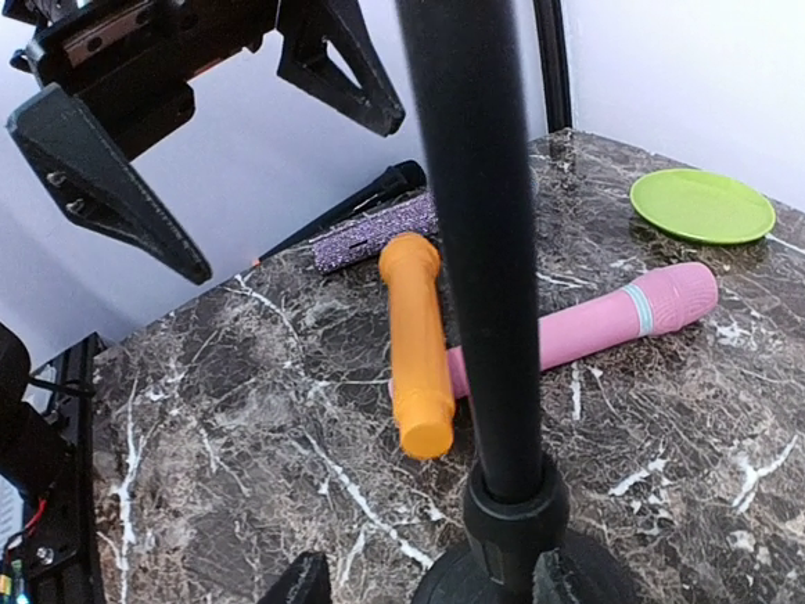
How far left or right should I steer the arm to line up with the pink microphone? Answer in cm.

15.3 to the right

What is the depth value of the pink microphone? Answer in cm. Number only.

28.3

